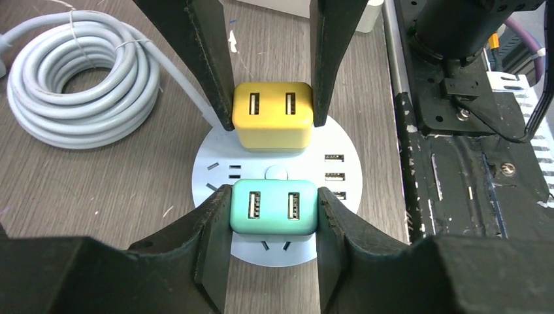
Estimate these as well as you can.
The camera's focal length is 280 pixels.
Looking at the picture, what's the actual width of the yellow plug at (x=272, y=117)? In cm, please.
Around 3.9 centimeters
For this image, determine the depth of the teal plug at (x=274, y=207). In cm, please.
Around 12.7 centimeters
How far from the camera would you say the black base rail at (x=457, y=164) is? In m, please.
Around 0.228 meters
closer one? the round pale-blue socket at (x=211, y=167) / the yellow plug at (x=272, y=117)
The yellow plug
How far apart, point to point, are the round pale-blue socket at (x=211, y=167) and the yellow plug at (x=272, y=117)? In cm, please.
Around 6.6 centimeters
